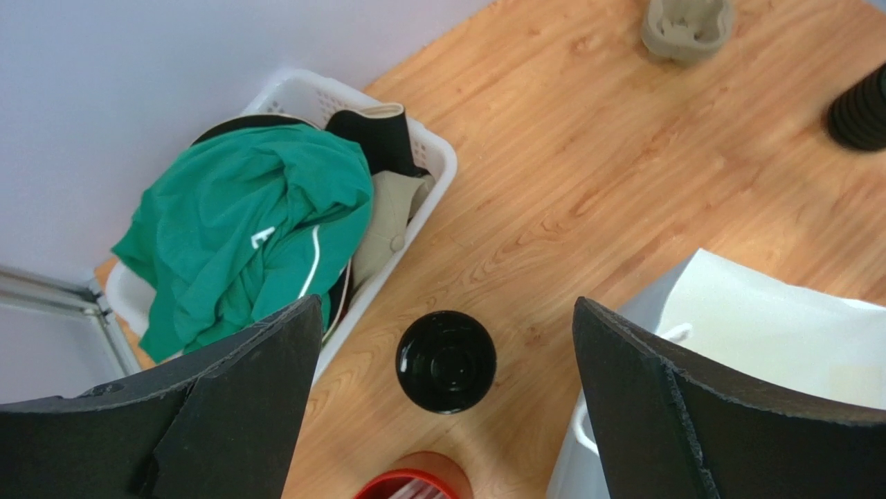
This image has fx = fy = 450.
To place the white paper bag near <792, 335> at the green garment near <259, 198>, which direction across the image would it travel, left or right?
Left.
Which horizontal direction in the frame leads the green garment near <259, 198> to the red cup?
Right.
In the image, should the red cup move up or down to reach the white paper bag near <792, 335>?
Up.
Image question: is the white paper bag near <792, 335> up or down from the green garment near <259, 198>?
Down.
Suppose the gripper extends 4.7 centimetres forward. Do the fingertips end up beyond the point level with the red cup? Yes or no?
Yes.
